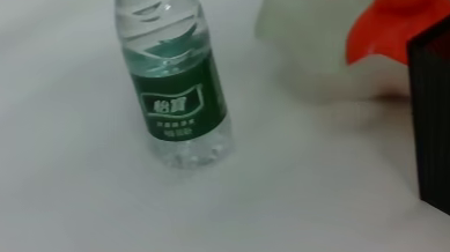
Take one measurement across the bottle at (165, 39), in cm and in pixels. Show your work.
Physical size ≈ 5.8 cm
Opposite edges: (122, 52), (207, 28)
Size in pixels = √((207 - 122)² + (52 - 28)²) = 88 px
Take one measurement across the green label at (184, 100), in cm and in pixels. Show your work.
Physical size ≈ 5.5 cm
Opposite edges: (144, 112), (221, 90)
Size in pixels = √((221 - 144)² + (112 - 90)²) = 80 px
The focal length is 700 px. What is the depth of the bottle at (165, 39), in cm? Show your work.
Distance from the camera = focal length · physical size / size in pixels = 700 · 5.8 / 88 = 46.1 cm
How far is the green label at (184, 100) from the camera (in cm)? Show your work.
Distance from the camera = focal length · physical size / size in pixels = 700 · 5.5 / 80 = 48.1 cm
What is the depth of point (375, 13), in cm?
50.5
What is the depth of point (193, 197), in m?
0.473
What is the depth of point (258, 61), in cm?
60.5
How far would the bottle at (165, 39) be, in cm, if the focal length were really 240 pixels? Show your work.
Distance from the camera = focal length · physical size / size in pixels = 240 · 5.8 / 88 = 15.8 cm
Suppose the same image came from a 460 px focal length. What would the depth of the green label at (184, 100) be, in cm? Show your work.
Distance from the camera = focal length · physical size / size in pixels = 460 · 5.5 / 80 = 31.6 cm
